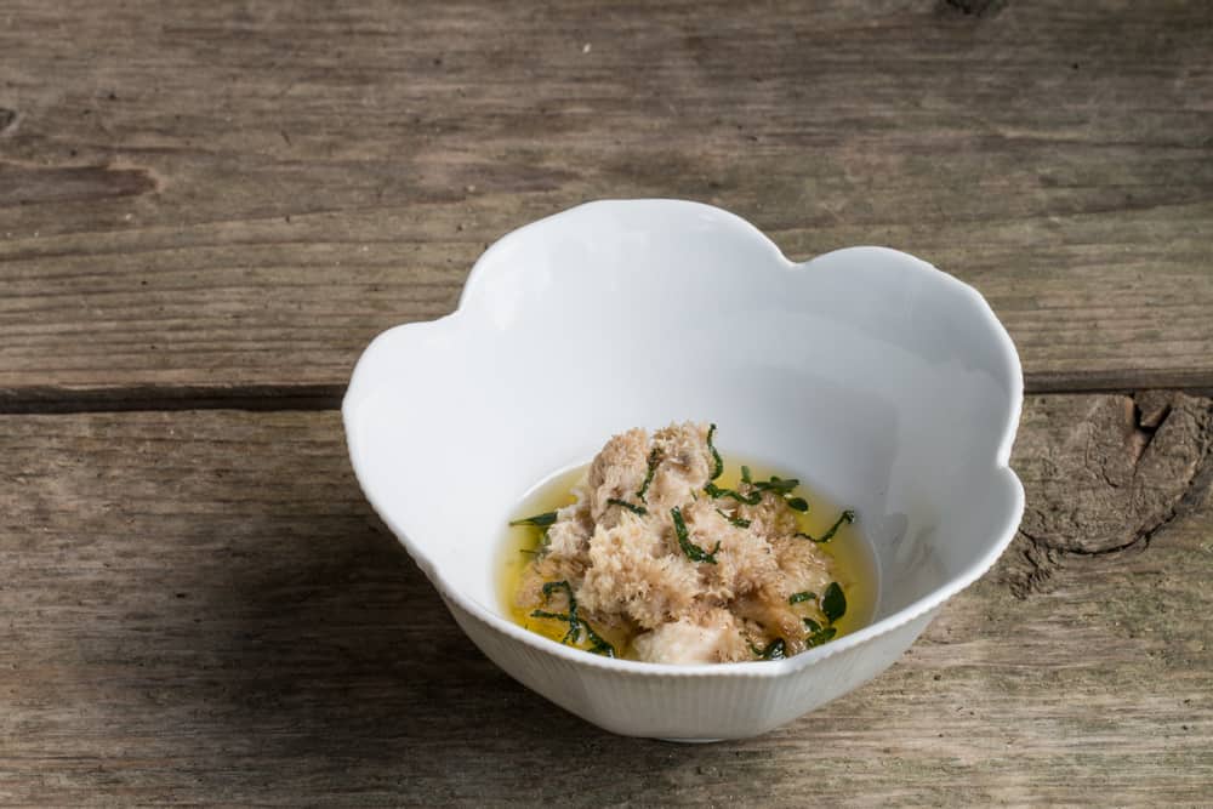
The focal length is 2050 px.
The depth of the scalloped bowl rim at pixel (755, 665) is 39 centimetres.
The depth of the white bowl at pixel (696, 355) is 51 centimetres.
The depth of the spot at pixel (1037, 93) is 62 centimetres.
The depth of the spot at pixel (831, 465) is 50 centimetres.
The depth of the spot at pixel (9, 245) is 58 centimetres.
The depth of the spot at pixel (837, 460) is 50 centimetres.
